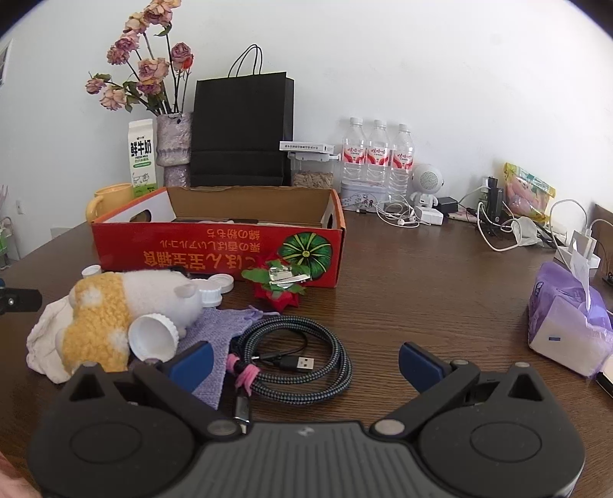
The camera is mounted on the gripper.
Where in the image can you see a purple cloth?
(218, 330)
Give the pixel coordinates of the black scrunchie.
No black scrunchie in this image
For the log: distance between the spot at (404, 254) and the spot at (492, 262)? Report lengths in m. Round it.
0.18 m
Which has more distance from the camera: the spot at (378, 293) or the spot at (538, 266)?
The spot at (538, 266)
